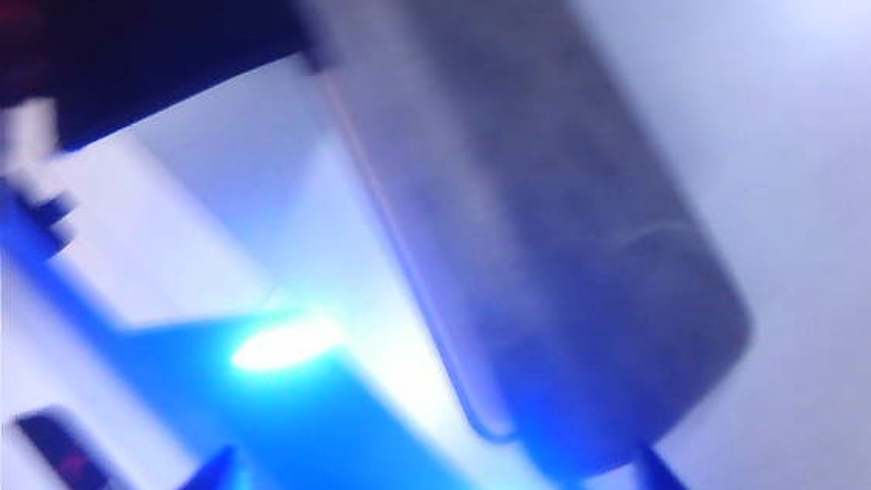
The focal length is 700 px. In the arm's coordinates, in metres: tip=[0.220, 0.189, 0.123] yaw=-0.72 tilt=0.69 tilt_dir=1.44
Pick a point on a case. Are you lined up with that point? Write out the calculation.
Case: at (620, 317)
Spot straight below the gripper: (601, 338)
Gap right in the picture ≈ 0.004 m
Gap up in the picture ≈ 0.005 m
Picture right, in the arm's axes = (cos(yaw), sin(yaw)) = (cos(-0.72), sin(-0.72)) = (0.752, -0.659)
Picture up, in the arm's axes = (-sin(yaw), cos(yaw)) = (0.659, 0.752)
Move = gap right × picture right + gap up × picture up = 0.004 × (0.752, -0.659) + 0.005 × (0.659, 0.752) = (0.006, 0.001) m
New position = tip + move = (0.220, 0.189) + (0.006, 0.001) = (0.226, 0.190) m
Length of the move = √(0.006² + 0.001²) = 0.006 m
Lined up (within 0.02 m)? 0.006 < 0.02, so yes
